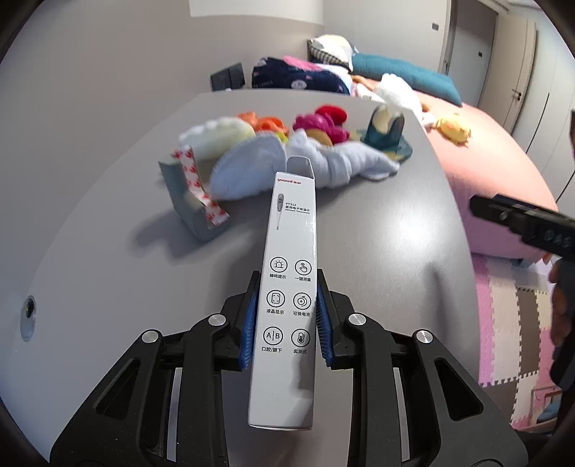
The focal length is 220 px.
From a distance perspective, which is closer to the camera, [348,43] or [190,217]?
[190,217]

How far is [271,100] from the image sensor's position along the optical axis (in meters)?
0.37

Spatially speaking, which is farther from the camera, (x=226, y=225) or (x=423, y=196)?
(x=423, y=196)

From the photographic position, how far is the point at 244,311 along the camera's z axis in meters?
0.08

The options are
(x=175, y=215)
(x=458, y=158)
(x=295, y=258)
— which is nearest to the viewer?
(x=295, y=258)

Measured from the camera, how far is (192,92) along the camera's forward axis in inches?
16.36

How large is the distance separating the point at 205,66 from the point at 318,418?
65.5cm

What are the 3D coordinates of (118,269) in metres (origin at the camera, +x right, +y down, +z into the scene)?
(-0.157, 0.037, 0.157)

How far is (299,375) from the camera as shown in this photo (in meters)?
0.08

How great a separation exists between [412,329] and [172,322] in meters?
0.17

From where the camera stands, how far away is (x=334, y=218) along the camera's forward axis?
0.613ft

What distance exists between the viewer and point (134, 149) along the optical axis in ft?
0.97

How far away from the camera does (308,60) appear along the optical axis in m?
1.45

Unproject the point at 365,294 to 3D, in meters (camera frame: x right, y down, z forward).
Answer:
(0.054, 0.046, 0.144)

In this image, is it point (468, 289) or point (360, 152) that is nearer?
point (468, 289)

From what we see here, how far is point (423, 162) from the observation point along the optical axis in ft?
0.80

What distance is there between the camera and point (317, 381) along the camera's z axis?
110 millimetres

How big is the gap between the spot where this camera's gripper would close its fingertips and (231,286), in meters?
0.04

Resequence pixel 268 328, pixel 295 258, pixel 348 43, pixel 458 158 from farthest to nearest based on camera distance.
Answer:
pixel 348 43 > pixel 458 158 > pixel 295 258 > pixel 268 328

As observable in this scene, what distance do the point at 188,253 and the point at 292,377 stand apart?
13.1 centimetres

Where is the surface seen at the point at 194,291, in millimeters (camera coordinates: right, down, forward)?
(-69, 45, 148)

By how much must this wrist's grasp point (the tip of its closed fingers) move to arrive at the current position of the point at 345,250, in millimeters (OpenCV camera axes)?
(44, -18, 36)

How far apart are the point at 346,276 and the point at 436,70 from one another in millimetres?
3263

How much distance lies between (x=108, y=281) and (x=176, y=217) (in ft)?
0.31

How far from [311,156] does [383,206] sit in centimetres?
8.4

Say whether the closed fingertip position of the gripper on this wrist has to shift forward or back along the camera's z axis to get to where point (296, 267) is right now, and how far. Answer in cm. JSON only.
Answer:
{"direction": "back", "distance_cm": 2.6}

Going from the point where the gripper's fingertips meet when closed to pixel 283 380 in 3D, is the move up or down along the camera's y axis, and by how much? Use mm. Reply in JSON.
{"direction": "down", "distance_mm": 27}
